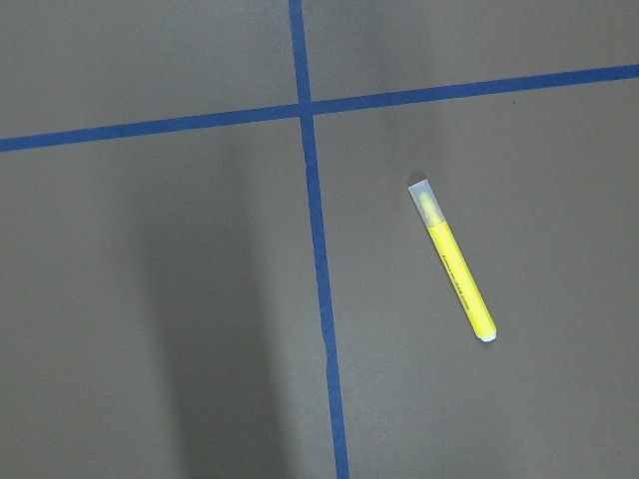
The distance from the camera to the surface at column 420, row 150 is 358 millimeters.
The distance from the camera to the yellow pen seen at column 451, row 259 is 352 millimeters.
The distance from the camera to the surface at column 504, row 217 is 359 millimeters.
The distance from the camera to the surface at column 520, row 186 is 357 millimeters.
